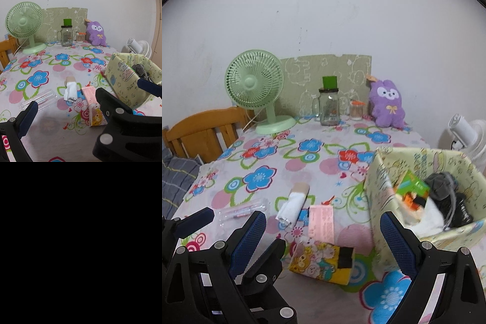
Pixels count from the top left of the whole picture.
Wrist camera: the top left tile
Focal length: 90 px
Side to side, the width of the rolled white cloth at (71, 91) is about 1.3 in.
The rolled white cloth at (71, 91) appears at a camera distance of 8.7 in.
